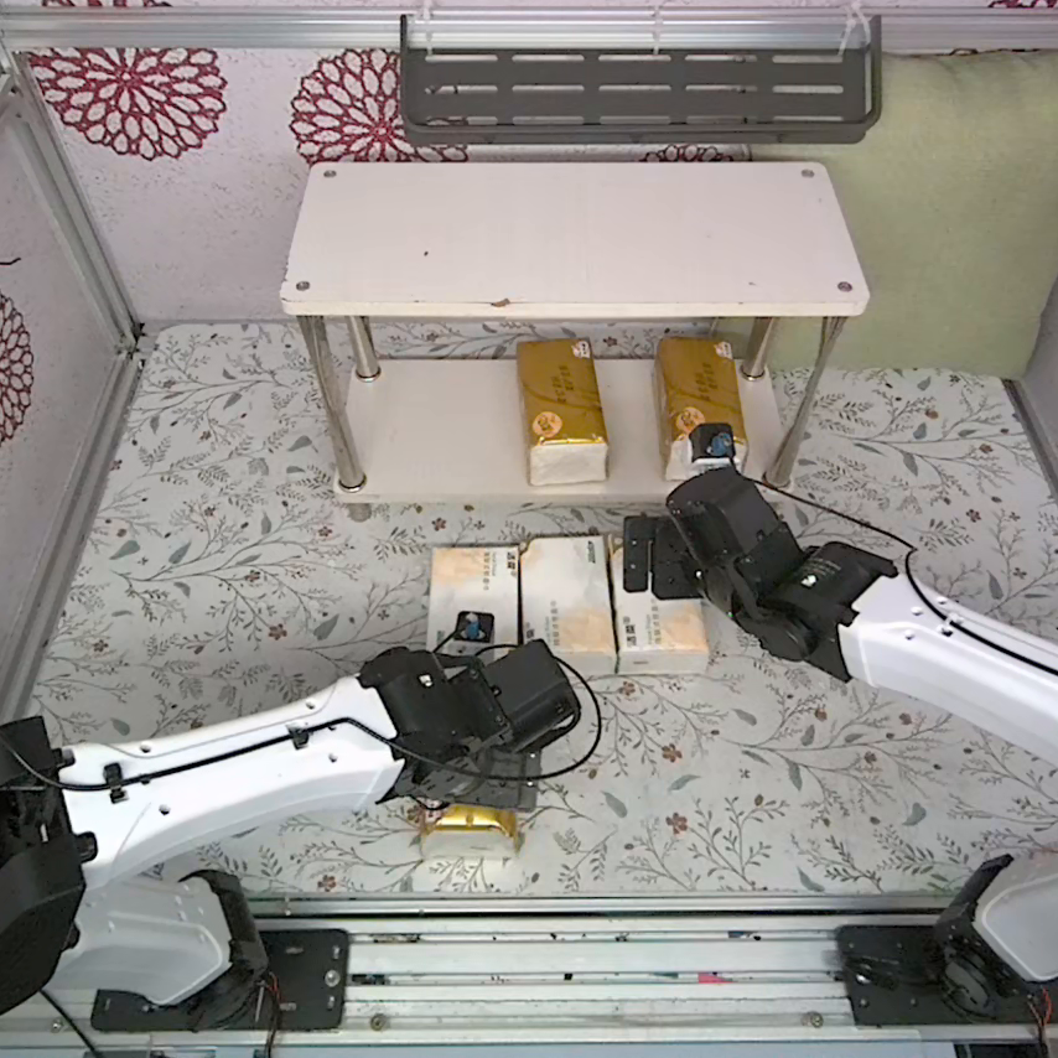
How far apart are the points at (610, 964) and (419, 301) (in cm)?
57.7
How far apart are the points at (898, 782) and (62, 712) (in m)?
0.804
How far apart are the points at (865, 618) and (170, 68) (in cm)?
88.7
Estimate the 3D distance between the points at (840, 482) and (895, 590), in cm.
51.7
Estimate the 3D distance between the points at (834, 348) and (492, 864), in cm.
55.1
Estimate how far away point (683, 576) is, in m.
0.776
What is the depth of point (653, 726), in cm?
89.7
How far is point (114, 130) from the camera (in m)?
1.055
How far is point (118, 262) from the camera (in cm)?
120.6
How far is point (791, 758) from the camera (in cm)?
87.4
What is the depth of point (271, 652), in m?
0.948
